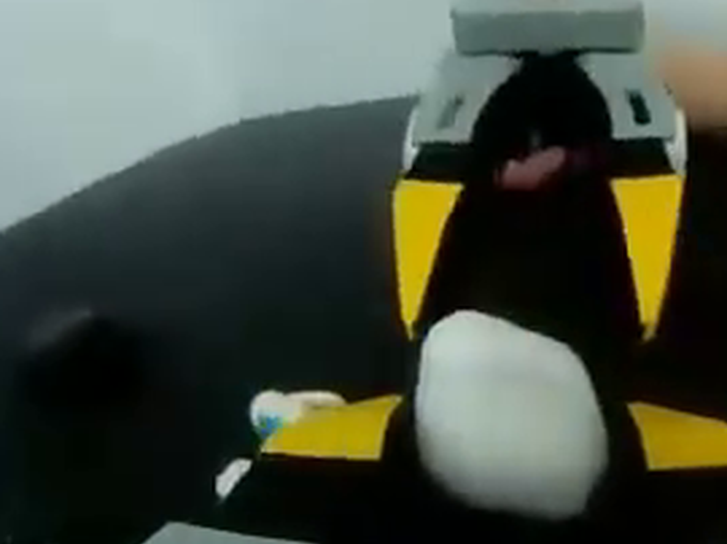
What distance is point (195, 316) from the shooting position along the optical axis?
0.818ft

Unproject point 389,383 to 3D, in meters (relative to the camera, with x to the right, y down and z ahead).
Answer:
(0.007, 0.034, 0.174)

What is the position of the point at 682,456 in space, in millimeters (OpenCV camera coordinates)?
(51, 35, 84)

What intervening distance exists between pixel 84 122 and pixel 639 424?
0.677m

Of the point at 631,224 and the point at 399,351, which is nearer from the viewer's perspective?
the point at 631,224

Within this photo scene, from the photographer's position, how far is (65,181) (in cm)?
60.3

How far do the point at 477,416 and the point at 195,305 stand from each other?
0.188 m

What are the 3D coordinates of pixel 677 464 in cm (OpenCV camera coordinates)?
(4.9, 3.5, 8.2)

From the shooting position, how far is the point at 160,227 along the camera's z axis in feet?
1.297

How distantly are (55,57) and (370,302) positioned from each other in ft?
1.803

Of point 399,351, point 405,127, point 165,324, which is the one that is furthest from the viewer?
point 405,127

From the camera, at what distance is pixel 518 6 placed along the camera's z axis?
0.630 ft

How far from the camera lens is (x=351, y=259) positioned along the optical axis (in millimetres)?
267

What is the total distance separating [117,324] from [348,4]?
58.9cm

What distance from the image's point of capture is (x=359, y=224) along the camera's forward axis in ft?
1.016

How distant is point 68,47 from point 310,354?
0.570 meters

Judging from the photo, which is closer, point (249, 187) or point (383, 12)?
point (249, 187)

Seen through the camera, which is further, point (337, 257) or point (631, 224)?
point (337, 257)

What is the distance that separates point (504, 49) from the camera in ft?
0.683

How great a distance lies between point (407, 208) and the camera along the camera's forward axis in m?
0.160

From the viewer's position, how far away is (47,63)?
0.550 m

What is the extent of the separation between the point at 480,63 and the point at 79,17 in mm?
575

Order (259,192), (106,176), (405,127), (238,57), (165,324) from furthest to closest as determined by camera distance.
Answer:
1. (238,57)
2. (106,176)
3. (405,127)
4. (259,192)
5. (165,324)
